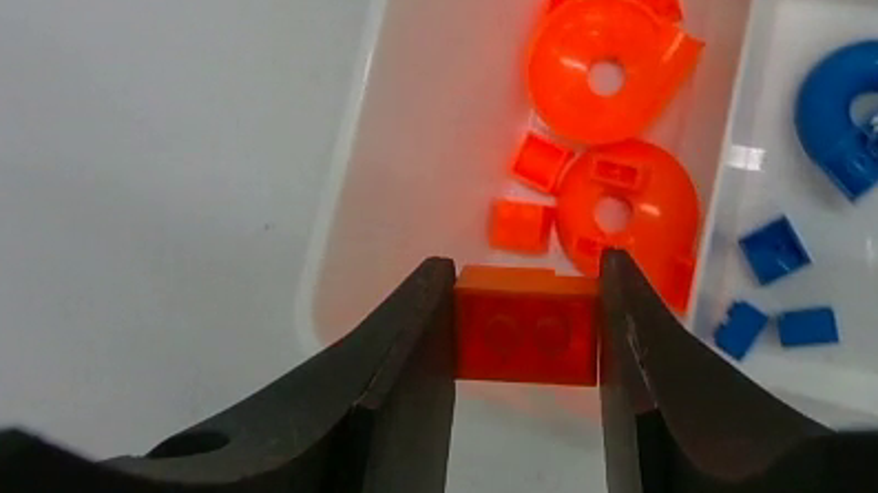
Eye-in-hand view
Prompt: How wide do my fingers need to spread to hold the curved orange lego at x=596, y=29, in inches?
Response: 1.8

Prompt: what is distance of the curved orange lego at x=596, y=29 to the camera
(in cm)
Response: 27.1

